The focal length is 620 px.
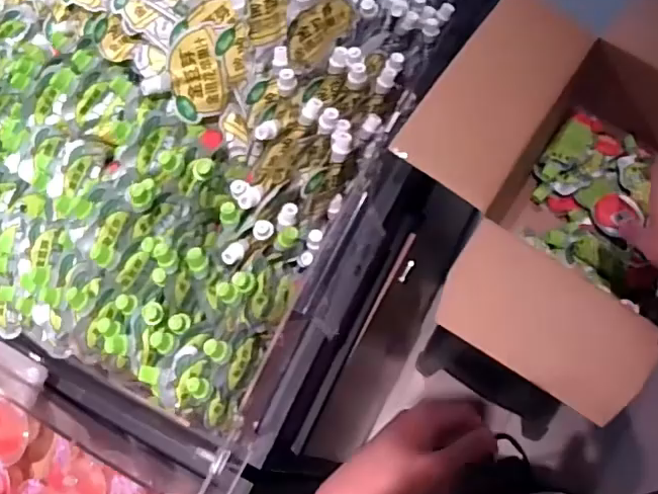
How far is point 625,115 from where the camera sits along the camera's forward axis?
78.8cm

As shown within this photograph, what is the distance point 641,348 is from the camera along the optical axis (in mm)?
572

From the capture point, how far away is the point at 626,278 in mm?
723

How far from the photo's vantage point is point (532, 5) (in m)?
0.707

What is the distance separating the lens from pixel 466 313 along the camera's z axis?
0.621m

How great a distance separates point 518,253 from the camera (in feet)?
2.037

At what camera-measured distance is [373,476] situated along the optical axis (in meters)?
0.447

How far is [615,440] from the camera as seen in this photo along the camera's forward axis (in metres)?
1.421
